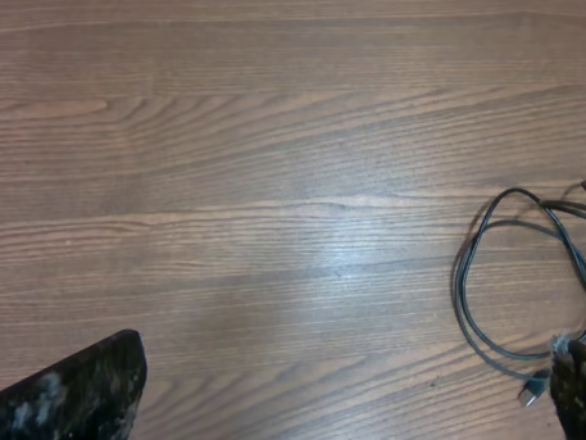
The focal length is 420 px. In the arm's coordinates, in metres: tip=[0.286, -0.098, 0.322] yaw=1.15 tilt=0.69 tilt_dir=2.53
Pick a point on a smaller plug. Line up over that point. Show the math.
Smaller plug: pixel (535, 388)
Where the gripper would land: (301, 313)
Offset right in the picture ≈ 0.245 m
Offset up in the picture ≈ -0.075 m
Picture right, in the arm's axes = (cos(yaw), sin(yaw)) = (cos(1.15), sin(1.15)) = (0.408, 0.913)
Picture up, in the arm's axes = (-sin(yaw), cos(yaw)) = (-0.913, 0.408)
Move = offset right * picture right + offset up * picture up = 0.245 * (0.408, 0.913) + (-0.075) * (-0.913, 0.408) = (0.168, 0.193) m
Goal = tip + move = (0.286, -0.098) + (0.168, 0.193) = (0.454, 0.095) m
Distance to move = sqrt(0.168^2 + 0.193^2) = 0.256 m
Already lined up (within 0.02 m)? 0.256 >= 0.02, so no
